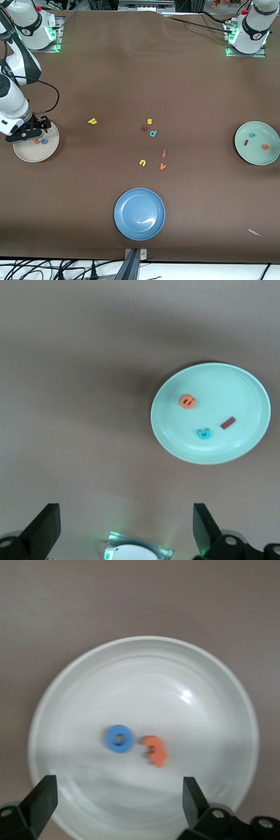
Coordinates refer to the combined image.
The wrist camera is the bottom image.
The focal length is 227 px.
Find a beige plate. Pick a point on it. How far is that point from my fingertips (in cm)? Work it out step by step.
Where the fingertips would meet: pixel (122, 783), depth: about 16.4 cm
Beige plate: pixel (141, 665), depth: about 20.3 cm
Ahead = object depth - fingertip depth = 20.3 - 16.4 = 3.9 cm
Right of the fingertips: about 1.5 cm
Down from the fingertips: about -9.2 cm
Total distance = sqrt(ahead^2 + right^2 + down^2) = sqrt(3.9^2 + 1.5^2 + (-9.2)^2) = 10.1 cm
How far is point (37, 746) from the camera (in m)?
0.19
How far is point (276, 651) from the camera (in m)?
0.22
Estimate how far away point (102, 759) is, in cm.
21.5
